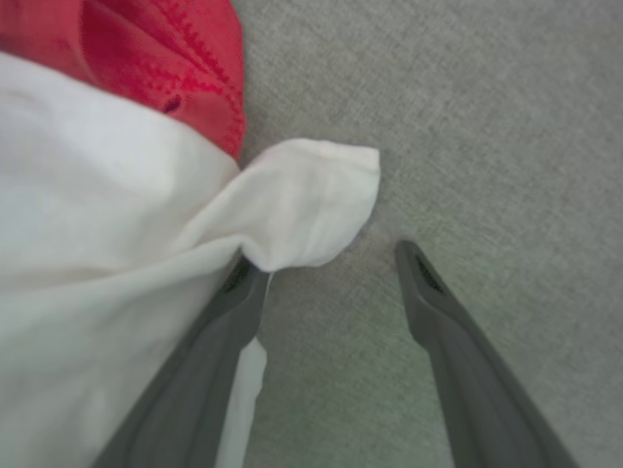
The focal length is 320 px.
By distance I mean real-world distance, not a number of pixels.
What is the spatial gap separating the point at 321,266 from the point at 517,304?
74 mm

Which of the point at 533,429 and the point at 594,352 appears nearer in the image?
the point at 533,429

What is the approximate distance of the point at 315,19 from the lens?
0.277 feet

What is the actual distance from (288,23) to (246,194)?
0.05m

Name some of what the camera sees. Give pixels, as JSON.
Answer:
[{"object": "white sleeve", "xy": [76, 227]}]

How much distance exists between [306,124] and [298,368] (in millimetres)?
76

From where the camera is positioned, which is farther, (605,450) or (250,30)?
(605,450)

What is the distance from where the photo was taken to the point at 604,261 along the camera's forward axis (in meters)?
0.11

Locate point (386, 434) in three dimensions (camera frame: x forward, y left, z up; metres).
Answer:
(0.114, -0.027, -0.073)

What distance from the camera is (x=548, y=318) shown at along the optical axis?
0.371ft

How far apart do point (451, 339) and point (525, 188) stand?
6.5cm

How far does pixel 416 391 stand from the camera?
0.11 m

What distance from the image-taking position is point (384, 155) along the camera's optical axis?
0.09m

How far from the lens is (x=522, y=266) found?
10.7 cm

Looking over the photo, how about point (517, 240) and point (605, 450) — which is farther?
point (605, 450)

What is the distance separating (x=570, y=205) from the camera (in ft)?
0.35

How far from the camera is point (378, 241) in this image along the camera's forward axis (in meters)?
0.10

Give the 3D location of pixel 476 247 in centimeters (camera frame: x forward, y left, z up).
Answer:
(10.3, -5.5, -0.5)
